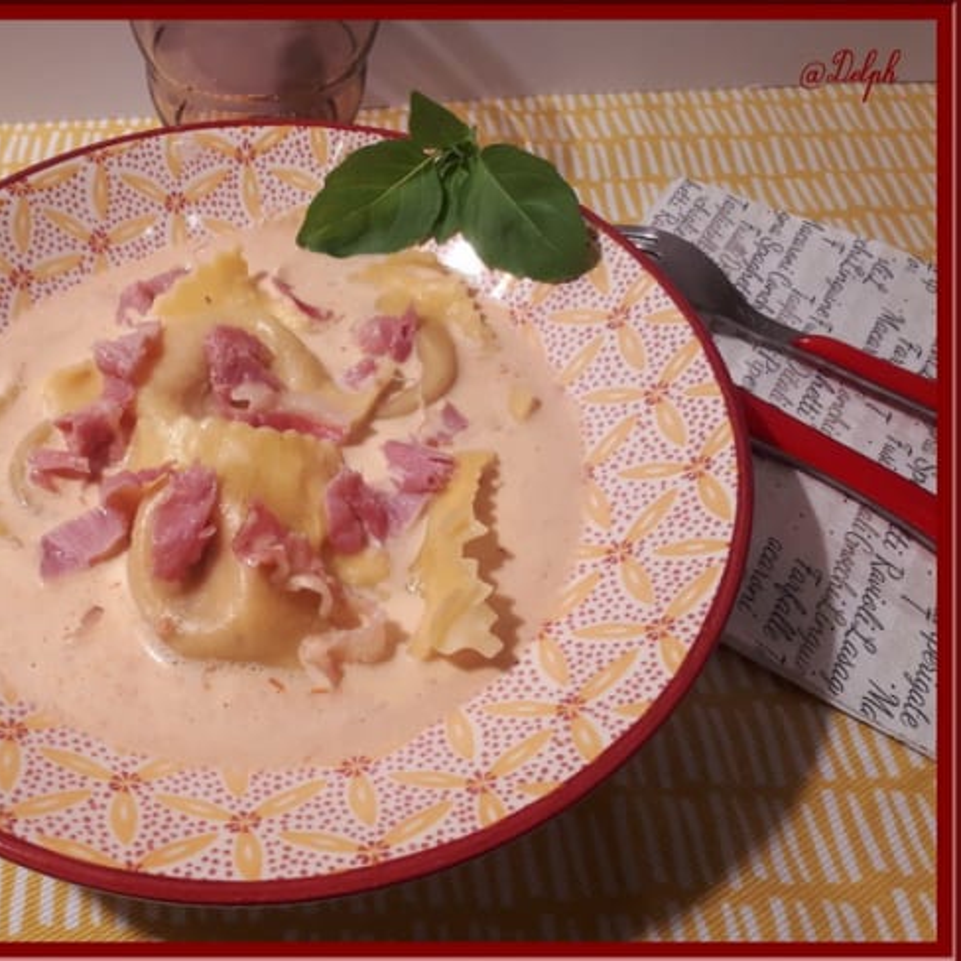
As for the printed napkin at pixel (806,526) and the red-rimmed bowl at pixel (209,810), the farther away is the printed napkin.
